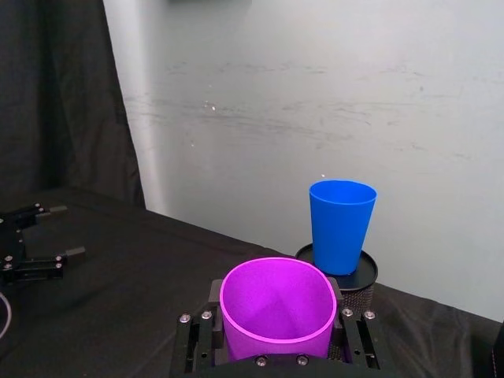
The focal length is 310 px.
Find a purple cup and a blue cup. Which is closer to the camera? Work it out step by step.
Purple cup: at (277, 299), depth ≈ 16.5 cm
Blue cup: at (342, 204), depth ≈ 27.0 cm
Compare the depths: 16.5 < 27.0
Closer to the camera: purple cup
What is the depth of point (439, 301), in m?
0.708
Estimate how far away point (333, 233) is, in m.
0.288
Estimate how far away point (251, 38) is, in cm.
72.6
